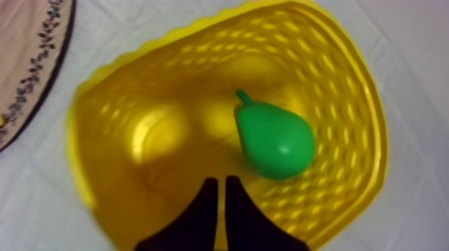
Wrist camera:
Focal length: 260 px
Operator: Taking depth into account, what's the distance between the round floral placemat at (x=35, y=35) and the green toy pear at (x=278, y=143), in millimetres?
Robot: 252
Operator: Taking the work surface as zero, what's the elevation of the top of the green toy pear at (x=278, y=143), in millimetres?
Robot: 42
